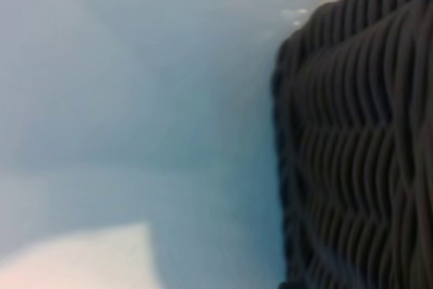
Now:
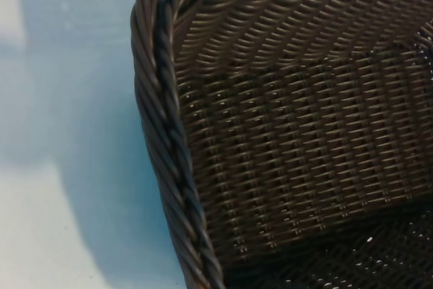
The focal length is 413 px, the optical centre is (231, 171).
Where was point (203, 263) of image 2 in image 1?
moved
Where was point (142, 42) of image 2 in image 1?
moved
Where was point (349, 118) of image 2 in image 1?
out of view
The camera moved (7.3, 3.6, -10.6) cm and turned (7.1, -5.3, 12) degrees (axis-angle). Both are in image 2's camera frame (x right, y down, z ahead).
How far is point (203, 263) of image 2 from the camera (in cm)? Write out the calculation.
Match in image 1: it moved, so can't triangulate
Depth ≈ 13.4 cm
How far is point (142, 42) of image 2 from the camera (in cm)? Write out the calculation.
Match in image 1: it moved, so can't triangulate
Depth ≈ 13.3 cm
